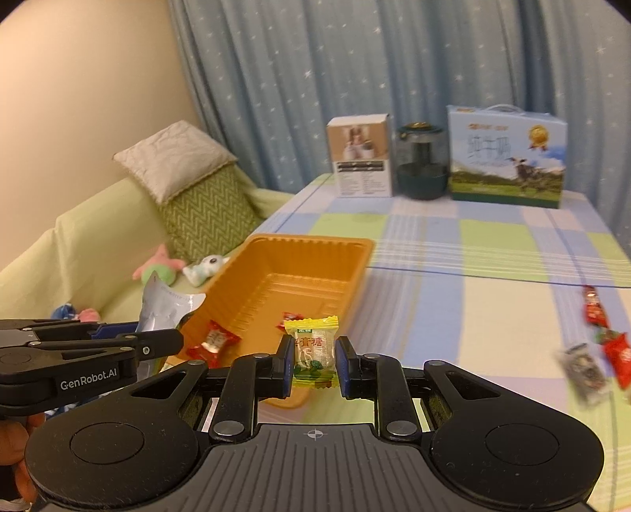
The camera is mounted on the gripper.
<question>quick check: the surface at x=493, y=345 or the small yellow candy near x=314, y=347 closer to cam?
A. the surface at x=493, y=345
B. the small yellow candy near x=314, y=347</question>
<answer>B. the small yellow candy near x=314, y=347</answer>
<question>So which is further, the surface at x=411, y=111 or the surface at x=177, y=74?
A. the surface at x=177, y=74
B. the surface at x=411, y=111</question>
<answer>A. the surface at x=177, y=74</answer>
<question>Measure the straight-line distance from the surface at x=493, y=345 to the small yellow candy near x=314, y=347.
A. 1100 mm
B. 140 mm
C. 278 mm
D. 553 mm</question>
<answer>C. 278 mm</answer>
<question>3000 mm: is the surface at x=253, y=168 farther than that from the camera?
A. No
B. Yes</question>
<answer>A. No</answer>
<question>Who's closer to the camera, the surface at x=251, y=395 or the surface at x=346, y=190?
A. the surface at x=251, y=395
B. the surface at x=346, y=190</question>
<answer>A. the surface at x=251, y=395</answer>
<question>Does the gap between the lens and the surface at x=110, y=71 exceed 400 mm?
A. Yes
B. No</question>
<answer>A. Yes</answer>
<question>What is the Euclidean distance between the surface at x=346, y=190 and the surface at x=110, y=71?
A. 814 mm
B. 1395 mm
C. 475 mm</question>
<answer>B. 1395 mm</answer>
